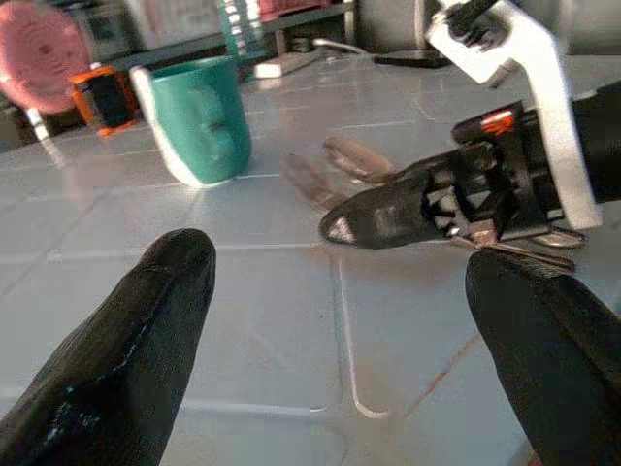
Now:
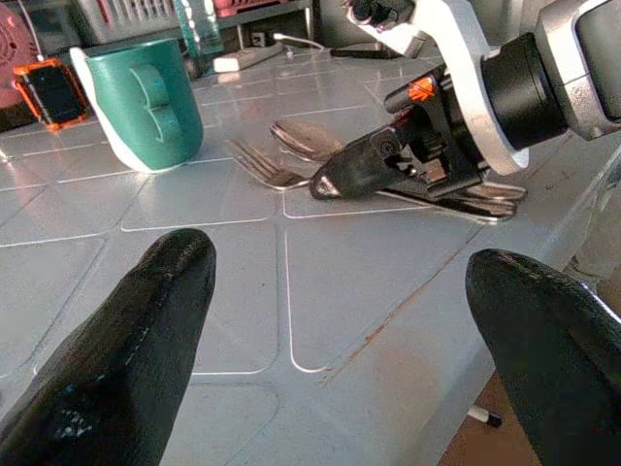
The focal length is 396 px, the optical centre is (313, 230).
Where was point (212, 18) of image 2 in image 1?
[255, 24]
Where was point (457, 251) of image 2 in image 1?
hidden
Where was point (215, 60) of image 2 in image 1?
[258, 66]
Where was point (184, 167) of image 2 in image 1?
[233, 182]
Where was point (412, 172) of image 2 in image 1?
moved
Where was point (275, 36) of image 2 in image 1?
[316, 41]
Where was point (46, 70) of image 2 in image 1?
[99, 78]
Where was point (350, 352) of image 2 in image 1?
[414, 397]
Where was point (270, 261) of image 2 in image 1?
[326, 291]
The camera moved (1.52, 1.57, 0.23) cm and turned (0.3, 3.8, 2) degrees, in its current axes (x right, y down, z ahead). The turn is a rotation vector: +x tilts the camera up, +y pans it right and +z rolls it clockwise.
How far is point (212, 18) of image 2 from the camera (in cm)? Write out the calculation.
In image 1: (255, 24)
Lens distortion: small
With the camera's turn undone = (255, 24) rotated by (-0.3, -3.8, -2) degrees = (221, 27)
Disparity in x = 221 − 212 = 9 px, too small to triangulate
Depth ≈ 71.8 cm
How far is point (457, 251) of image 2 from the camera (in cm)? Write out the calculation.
In image 1: hidden, so can't triangulate
Depth ≈ 17.3 cm
